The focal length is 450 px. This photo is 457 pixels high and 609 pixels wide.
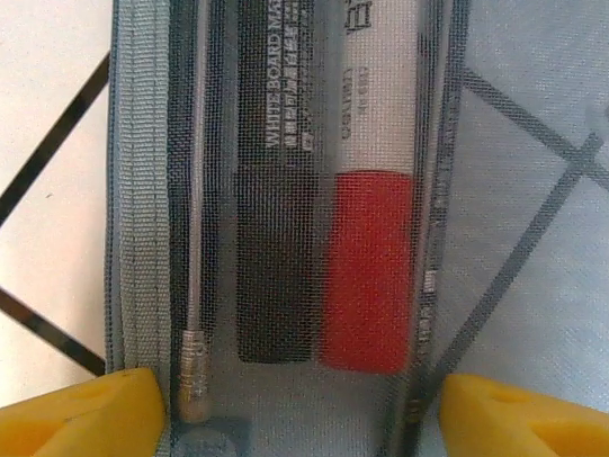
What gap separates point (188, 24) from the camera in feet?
0.289

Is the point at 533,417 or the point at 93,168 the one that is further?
the point at 93,168

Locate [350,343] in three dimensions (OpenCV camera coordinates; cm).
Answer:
(0.9, 2.3, 9.1)

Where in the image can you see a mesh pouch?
(540,243)

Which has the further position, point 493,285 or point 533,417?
point 493,285

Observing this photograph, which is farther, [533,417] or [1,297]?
[1,297]

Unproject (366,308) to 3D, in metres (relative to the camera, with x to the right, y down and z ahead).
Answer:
(0.012, 0.016, 0.090)

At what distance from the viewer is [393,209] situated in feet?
0.297

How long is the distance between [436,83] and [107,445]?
9.5 cm

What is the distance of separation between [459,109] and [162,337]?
0.081 meters

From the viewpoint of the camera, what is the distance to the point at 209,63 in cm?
8.8

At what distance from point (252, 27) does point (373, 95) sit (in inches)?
1.08

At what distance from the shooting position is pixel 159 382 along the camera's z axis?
90 millimetres

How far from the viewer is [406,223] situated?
92 millimetres

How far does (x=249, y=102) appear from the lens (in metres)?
0.088

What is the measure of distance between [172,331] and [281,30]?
0.210 feet

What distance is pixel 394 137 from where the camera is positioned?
3.56 inches

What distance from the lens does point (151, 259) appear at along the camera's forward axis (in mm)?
88
